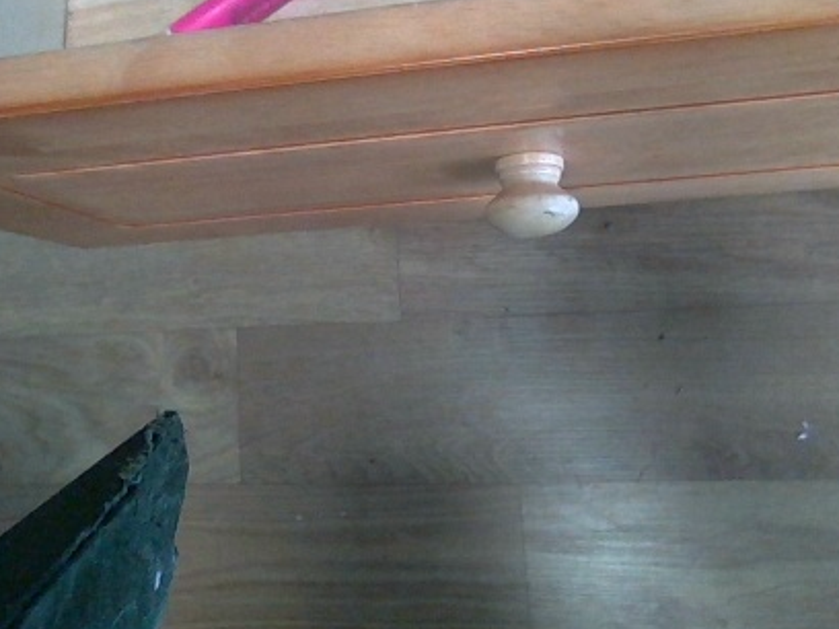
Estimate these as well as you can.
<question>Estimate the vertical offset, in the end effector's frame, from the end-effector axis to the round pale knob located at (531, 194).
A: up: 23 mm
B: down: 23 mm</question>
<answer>B</answer>
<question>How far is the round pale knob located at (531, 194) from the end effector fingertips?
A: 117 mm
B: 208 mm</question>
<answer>A</answer>
